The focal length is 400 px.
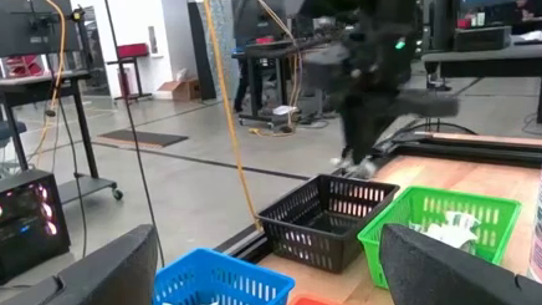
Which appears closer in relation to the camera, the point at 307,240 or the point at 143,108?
the point at 307,240

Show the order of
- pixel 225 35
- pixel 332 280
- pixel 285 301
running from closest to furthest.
pixel 285 301 → pixel 332 280 → pixel 225 35

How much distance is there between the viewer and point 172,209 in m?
2.361

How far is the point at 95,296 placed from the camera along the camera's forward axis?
0.216 ft

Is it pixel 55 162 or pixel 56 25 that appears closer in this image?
pixel 56 25

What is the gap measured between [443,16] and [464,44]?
182 mm

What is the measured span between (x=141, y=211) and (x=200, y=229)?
1.647 ft

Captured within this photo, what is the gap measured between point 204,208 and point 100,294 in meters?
2.333

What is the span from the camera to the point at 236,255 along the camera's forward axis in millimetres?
425

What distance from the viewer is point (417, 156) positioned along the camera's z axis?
746 mm

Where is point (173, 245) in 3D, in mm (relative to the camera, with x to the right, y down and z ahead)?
(-490, 466, 1956)

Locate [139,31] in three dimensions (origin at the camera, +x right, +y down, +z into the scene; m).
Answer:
(-1.724, -1.578, 5.166)

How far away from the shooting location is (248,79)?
14.049ft

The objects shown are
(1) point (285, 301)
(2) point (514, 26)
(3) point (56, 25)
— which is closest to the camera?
(1) point (285, 301)

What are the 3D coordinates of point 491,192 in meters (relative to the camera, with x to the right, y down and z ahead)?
(0.299, 0.055, 0.579)

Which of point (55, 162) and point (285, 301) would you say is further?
point (55, 162)

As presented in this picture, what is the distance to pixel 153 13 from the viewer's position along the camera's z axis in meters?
5.018

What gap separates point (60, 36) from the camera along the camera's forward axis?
7.210 ft

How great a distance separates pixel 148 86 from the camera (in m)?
5.345

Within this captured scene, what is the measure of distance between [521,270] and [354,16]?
0.965 feet

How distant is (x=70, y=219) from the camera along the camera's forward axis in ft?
7.594

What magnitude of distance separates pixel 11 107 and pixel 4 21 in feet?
2.262

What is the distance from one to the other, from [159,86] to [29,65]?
2678 mm
